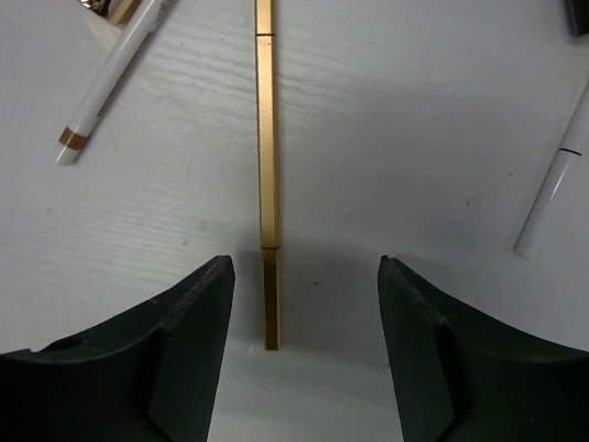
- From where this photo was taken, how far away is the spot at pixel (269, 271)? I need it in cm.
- 16.0 centimetres.
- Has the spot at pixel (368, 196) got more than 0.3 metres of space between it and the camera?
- Nope.
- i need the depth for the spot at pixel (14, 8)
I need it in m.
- 0.148 metres.
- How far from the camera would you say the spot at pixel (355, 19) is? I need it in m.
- 0.142 metres.
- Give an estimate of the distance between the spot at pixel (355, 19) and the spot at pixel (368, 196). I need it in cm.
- 6.1 centimetres.
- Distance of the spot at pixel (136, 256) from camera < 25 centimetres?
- Yep.
